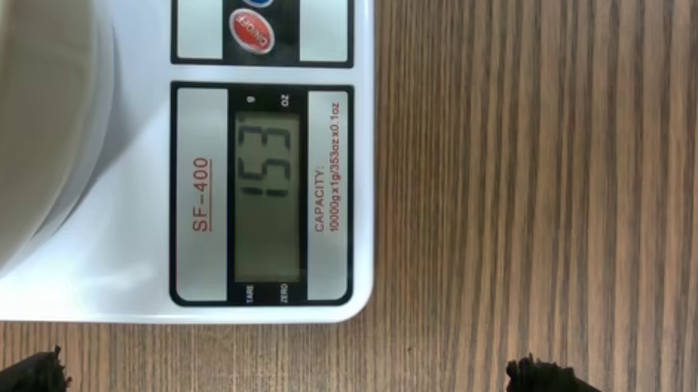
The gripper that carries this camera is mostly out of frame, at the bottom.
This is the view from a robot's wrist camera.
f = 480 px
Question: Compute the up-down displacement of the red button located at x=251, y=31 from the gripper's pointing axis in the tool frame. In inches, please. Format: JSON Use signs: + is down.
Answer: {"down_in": -2.2}

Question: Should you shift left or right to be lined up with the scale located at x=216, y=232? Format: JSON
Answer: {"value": "left"}

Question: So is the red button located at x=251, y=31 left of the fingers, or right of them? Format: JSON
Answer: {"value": "left"}

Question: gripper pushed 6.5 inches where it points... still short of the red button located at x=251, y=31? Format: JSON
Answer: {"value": false}

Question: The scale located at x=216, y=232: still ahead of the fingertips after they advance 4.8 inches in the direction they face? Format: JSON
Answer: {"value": false}

